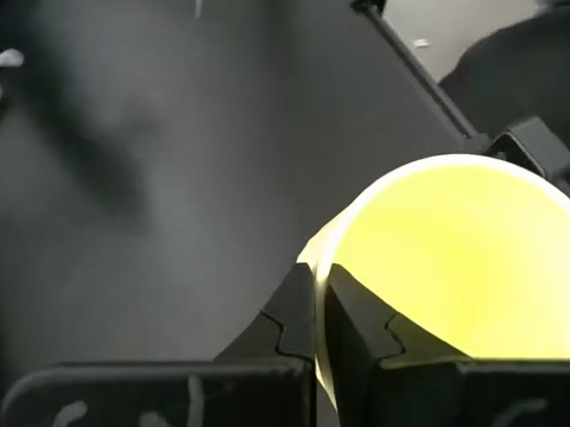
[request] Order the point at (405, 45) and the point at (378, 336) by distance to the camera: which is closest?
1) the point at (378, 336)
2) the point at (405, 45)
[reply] 1)
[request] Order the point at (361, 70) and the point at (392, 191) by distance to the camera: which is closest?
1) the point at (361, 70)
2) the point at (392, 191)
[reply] 2)
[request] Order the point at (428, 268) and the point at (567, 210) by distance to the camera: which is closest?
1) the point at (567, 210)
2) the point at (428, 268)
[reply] 1)
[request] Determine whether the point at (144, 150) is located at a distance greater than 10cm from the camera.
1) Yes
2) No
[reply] 1)
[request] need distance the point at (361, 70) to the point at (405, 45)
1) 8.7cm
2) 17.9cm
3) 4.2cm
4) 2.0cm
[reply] 3)
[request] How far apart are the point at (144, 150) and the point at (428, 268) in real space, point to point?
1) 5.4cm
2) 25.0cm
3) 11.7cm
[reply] 2)
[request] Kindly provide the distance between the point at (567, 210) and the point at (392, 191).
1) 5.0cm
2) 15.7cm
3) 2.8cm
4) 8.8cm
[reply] 1)
